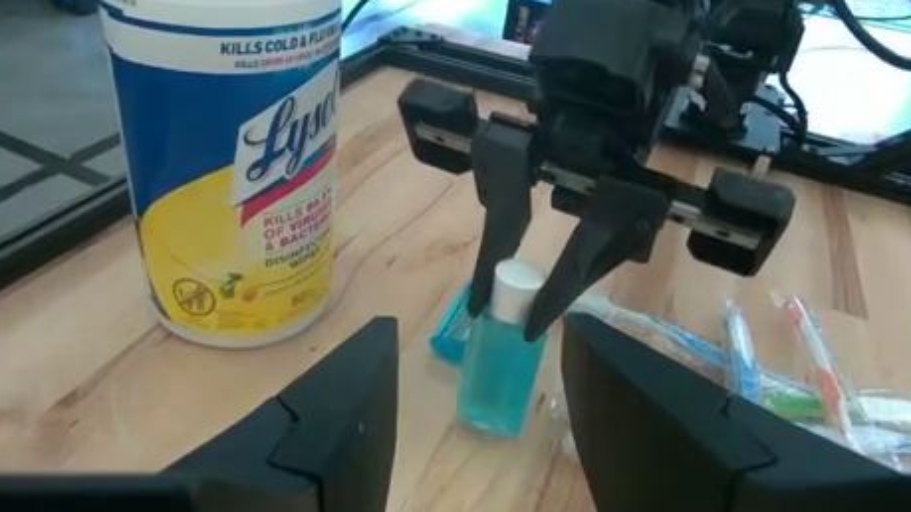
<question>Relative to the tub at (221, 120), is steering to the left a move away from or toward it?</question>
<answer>toward</answer>
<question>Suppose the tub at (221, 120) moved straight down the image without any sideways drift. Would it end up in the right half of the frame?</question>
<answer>no</answer>
